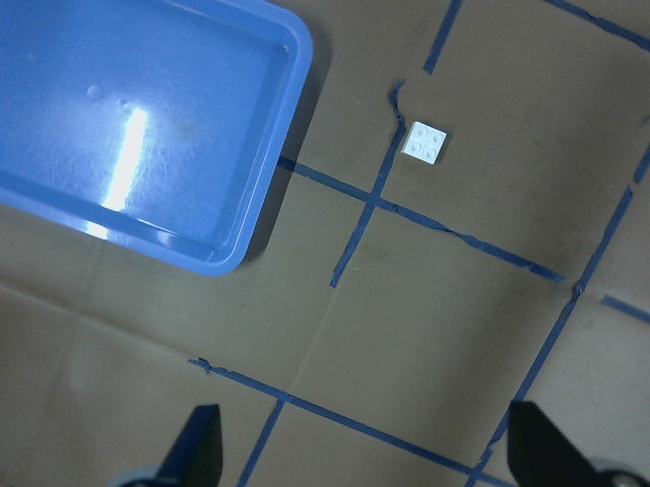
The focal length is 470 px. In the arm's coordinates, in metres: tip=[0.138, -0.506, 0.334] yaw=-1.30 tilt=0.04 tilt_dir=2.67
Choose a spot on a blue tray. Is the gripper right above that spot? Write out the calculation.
Blue tray: at (147, 109)
Spot straight below the gripper: (348, 259)
Gap right in the image: about -0.199 m
Gap up in the image: about 0.157 m
Image right, in the arm's axes = (cos(yaw), sin(yaw)) = (cos(-1.30), sin(-1.30)) = (0.267, -0.964)
Image up, in the arm's axes = (-sin(yaw), cos(yaw)) = (0.964, 0.267)
Move = gap right * image right + gap up * image up = -0.199 * (0.267, -0.964) + 0.157 * (0.964, 0.267) = (0.098, 0.234) m
New position = tip + move = (0.138, -0.506) + (0.098, 0.234) = (0.236, -0.272) m
Distance to move = sqrt(0.098^2 + 0.234^2) = 0.254 m
Lined up (within 0.02 m)? 0.254 >= 0.02, so no
